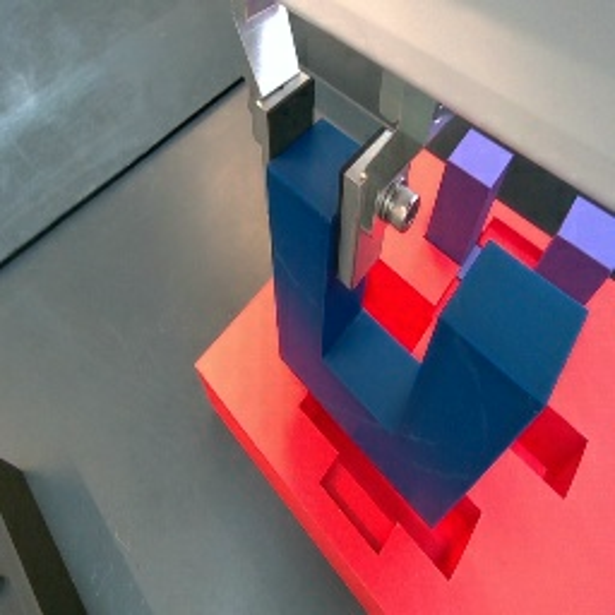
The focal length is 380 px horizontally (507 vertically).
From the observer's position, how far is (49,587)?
0.208m

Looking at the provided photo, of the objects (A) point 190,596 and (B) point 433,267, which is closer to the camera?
(A) point 190,596

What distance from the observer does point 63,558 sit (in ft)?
0.793

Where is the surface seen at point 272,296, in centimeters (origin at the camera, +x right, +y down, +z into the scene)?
(-1.9, -0.5, 25.9)

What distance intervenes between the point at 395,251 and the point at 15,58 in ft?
1.198

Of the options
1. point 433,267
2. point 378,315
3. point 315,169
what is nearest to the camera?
point 315,169

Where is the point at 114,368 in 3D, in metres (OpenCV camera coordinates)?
(-0.149, 0.037, 0.297)

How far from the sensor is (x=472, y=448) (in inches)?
4.87

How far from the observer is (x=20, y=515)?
22.6 centimetres

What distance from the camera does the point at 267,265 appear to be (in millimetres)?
338

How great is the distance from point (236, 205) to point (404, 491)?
262mm

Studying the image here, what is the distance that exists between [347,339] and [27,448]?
24.9cm

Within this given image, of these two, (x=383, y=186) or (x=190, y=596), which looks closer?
(x=383, y=186)

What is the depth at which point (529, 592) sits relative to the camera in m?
0.183

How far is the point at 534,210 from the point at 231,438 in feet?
1.023

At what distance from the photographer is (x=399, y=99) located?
0.108 metres

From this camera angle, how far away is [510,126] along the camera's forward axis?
0.215 feet

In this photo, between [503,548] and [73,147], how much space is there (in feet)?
1.394

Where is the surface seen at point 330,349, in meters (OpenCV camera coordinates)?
(0.014, 0.015, 0.182)

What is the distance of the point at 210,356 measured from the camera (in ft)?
0.790

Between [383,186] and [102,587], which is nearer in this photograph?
[383,186]

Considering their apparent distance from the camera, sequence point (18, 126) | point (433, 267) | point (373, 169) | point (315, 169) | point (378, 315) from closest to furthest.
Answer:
1. point (373, 169)
2. point (315, 169)
3. point (433, 267)
4. point (378, 315)
5. point (18, 126)

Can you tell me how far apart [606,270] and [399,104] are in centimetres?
16.4
